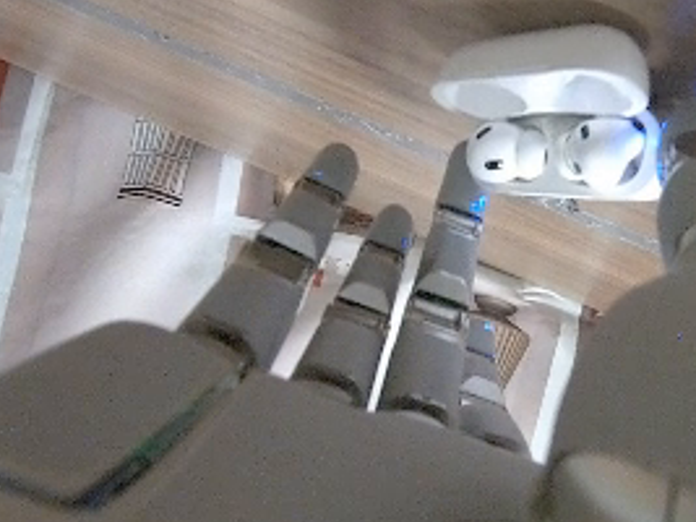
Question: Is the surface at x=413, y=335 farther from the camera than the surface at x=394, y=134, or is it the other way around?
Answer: the surface at x=394, y=134

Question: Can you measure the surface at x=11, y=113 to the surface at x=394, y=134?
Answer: 462mm

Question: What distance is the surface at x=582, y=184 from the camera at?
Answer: 129mm

